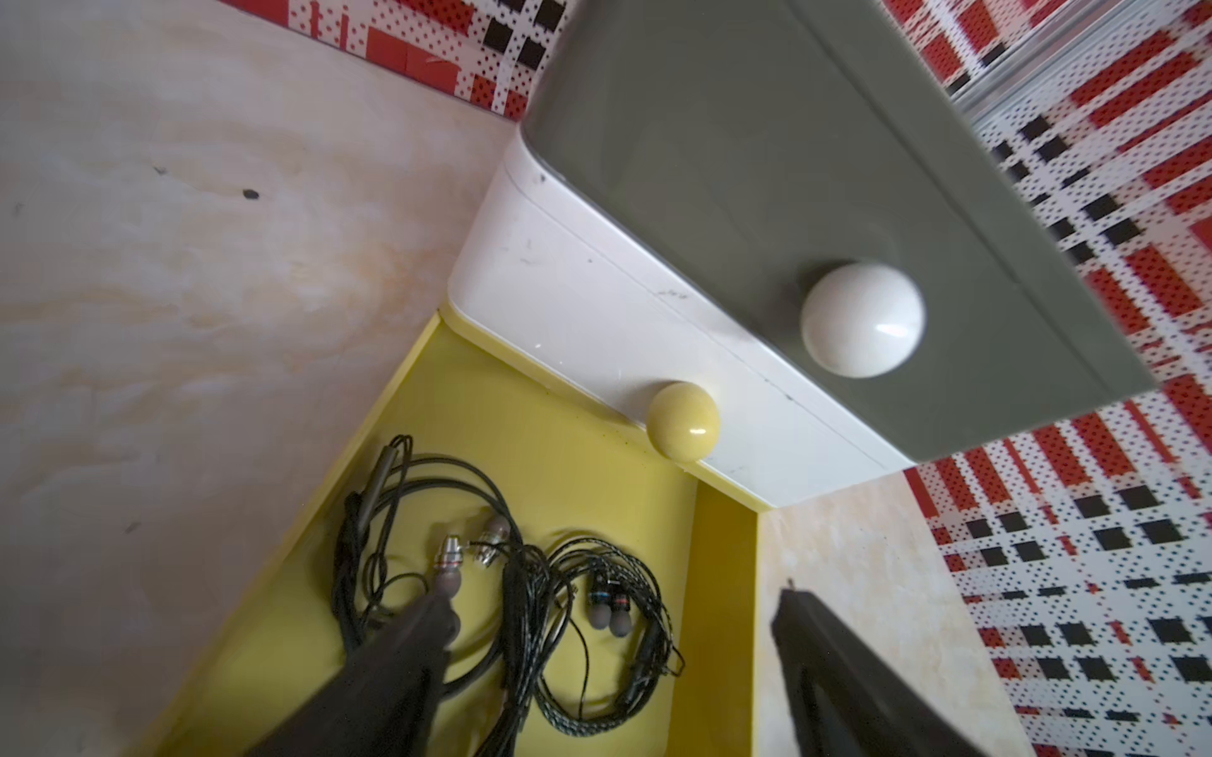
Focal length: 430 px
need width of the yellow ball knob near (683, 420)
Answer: 2.8 centimeters
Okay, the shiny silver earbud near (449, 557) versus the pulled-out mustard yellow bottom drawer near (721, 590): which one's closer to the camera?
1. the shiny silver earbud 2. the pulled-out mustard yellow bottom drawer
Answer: 1.
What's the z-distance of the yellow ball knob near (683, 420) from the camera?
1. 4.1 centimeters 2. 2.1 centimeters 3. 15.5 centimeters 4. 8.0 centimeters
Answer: 3.
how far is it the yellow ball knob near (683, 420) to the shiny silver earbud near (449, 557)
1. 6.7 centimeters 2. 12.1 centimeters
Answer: 2.
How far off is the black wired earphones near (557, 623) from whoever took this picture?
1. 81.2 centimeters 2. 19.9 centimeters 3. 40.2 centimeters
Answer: 2.
